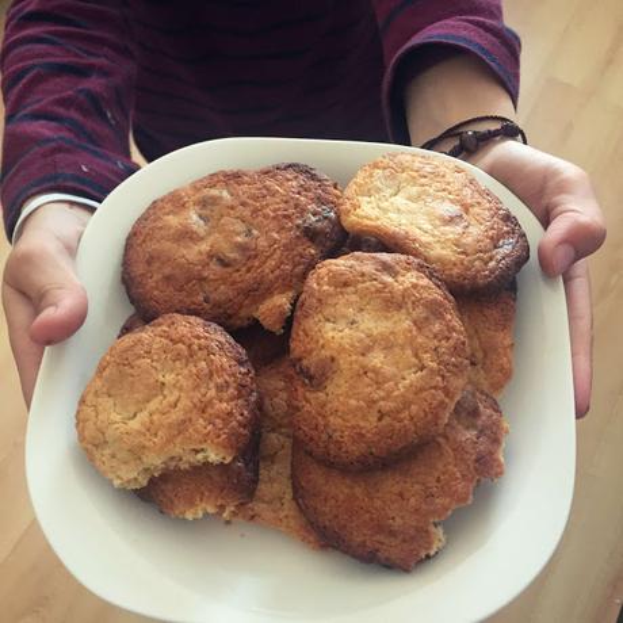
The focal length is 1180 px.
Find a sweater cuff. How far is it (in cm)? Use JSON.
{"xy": [442, 50], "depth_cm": 61.8}
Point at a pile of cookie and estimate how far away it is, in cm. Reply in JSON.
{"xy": [316, 351], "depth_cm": 50.5}
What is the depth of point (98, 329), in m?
0.55
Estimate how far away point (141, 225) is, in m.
0.56
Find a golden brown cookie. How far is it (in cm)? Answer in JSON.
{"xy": [233, 245], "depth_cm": 53.7}
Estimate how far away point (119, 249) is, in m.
0.56
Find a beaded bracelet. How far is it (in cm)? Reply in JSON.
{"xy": [476, 136], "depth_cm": 61.0}
